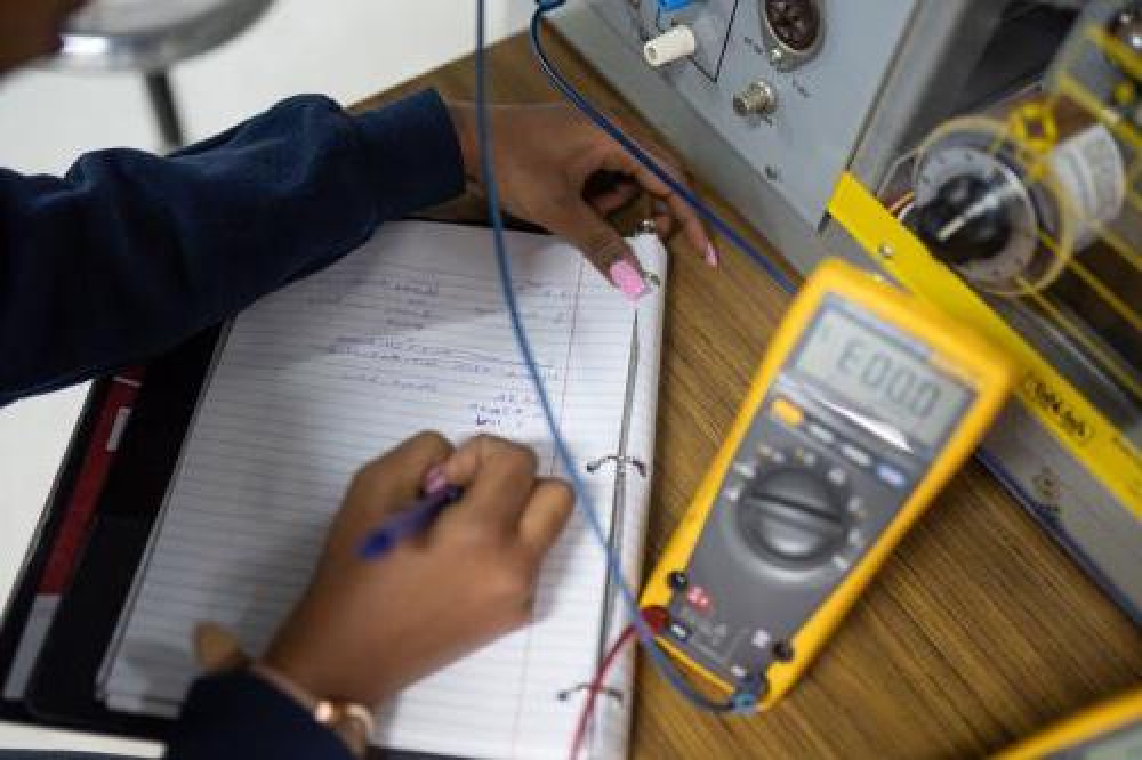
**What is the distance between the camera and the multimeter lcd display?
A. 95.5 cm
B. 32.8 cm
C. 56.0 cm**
C. 56.0 cm

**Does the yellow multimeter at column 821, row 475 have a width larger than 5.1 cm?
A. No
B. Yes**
B. Yes

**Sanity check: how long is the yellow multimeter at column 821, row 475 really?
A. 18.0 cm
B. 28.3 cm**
A. 18.0 cm

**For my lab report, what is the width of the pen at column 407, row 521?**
1.1 cm

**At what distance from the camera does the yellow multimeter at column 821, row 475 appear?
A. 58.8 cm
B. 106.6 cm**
A. 58.8 cm

